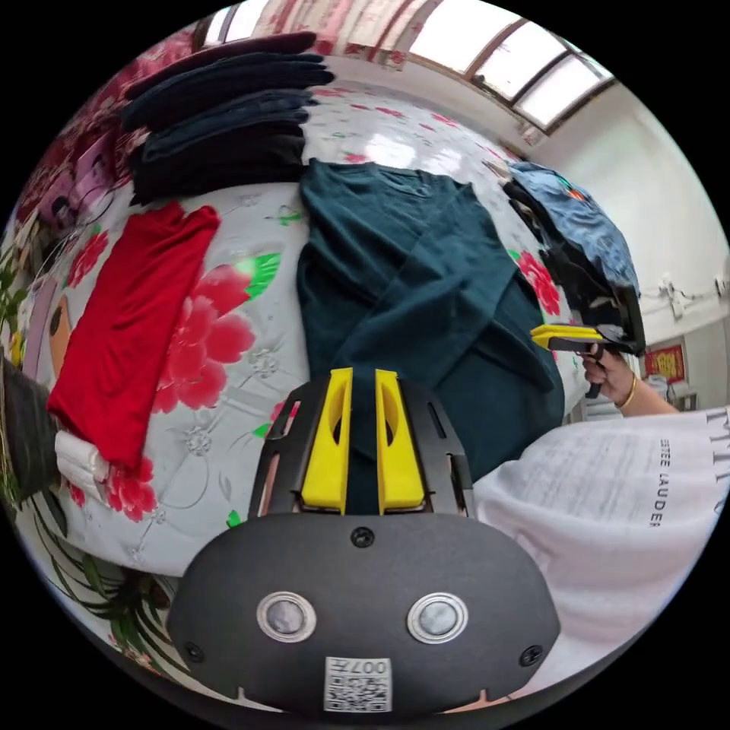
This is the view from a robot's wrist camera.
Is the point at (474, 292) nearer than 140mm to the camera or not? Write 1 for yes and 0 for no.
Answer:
0
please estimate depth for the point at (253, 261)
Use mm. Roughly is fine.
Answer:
About 249mm.
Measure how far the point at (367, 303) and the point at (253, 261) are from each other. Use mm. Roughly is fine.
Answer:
About 171mm.
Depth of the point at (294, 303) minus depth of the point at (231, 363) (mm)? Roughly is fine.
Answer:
About 34mm.
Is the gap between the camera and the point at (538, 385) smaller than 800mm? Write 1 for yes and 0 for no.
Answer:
1
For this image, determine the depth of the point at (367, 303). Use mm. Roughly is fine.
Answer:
About 280mm.
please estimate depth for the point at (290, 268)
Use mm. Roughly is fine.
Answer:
About 263mm.
